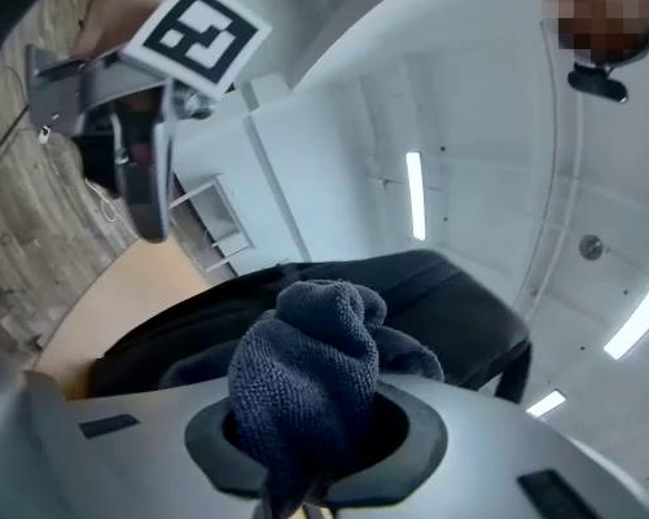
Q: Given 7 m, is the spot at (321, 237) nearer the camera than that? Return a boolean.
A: True
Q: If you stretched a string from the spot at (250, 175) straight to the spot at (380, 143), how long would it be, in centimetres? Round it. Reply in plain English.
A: distance from the spot at (250, 175) to the spot at (380, 143) is roughly 219 cm
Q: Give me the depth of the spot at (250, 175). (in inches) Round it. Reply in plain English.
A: The range from the camera to the spot at (250, 175) is 112 in.
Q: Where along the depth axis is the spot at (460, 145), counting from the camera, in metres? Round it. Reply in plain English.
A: The camera sees the spot at (460, 145) at a depth of 1.99 m.
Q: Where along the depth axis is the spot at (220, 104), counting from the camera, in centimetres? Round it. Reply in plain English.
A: Seen from the camera, the spot at (220, 104) lies at a depth of 216 cm.
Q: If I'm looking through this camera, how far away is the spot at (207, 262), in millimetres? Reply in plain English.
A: From the viewpoint of this photo, the spot at (207, 262) is 2579 mm away.
